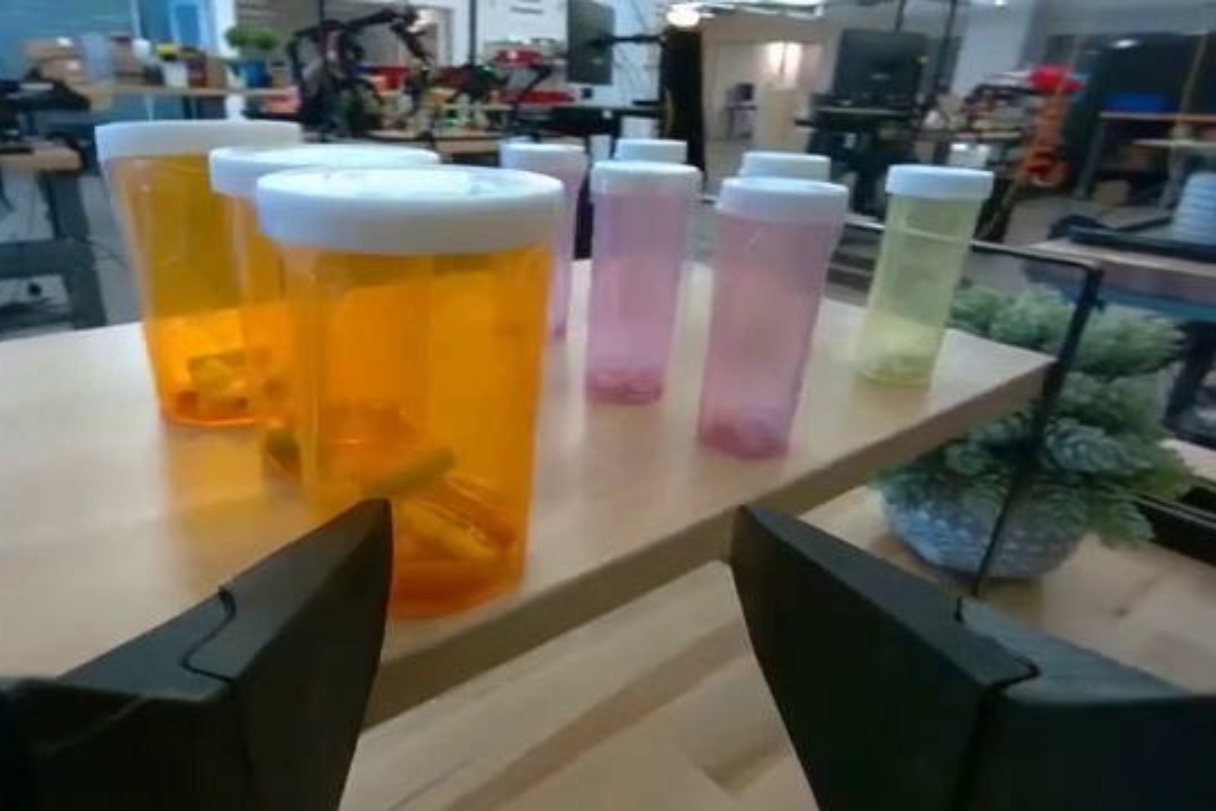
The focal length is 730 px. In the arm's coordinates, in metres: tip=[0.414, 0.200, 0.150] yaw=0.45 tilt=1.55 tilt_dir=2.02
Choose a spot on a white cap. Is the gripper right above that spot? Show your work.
White cap: pixel (404, 210)
Going straight down, the gripper lands at: (571, 637)
Offset right in the picture ~ -0.025 m
Offset up in the picture ~ -0.001 m
Picture right, in the arm's axes = (cos(yaw), sin(yaw)) = (cos(0.45), sin(0.45)) = (0.900, 0.435)
Picture up, in the arm's axes = (-sin(yaw), cos(yaw)) = (-0.435, 0.900)
Move = offset right * picture right + offset up * picture up = -0.025 * (0.900, 0.435) + (-0.001) * (-0.435, 0.900) = (-0.022, -0.012) m
New position = tip + move = (0.414, 0.200) + (-0.022, -0.012) = (0.392, 0.188) m
Distance to move = sqrt((-0.022)**2 + (-0.012)**2) = 0.025 m
Lined up (within 0.02 m)? 0.025 >= 0.02, so no
